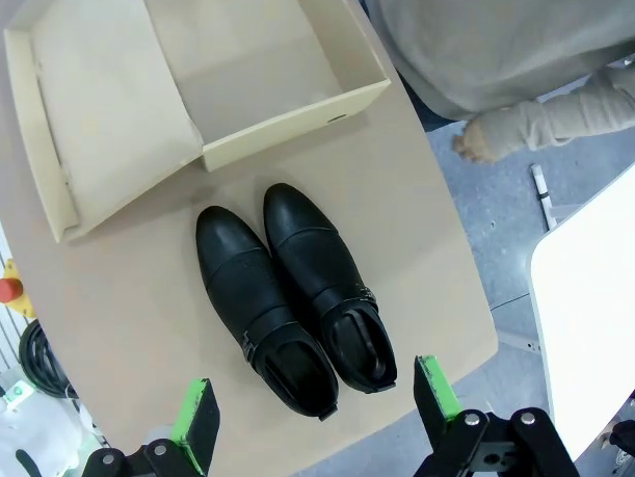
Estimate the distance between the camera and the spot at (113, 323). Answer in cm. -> 42.1
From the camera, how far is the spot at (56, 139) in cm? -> 39.9
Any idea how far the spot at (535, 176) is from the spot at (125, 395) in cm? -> 182.3
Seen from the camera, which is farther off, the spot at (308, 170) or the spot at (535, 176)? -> spot at (535, 176)
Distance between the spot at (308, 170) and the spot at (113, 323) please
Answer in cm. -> 31.6
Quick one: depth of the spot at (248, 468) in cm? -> 45.9
